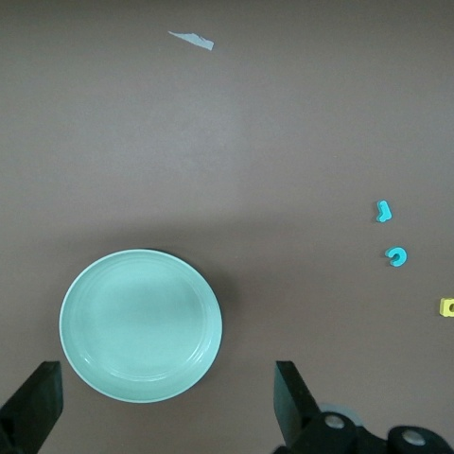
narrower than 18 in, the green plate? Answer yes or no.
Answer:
Yes.
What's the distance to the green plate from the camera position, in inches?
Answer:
~18.5 in.
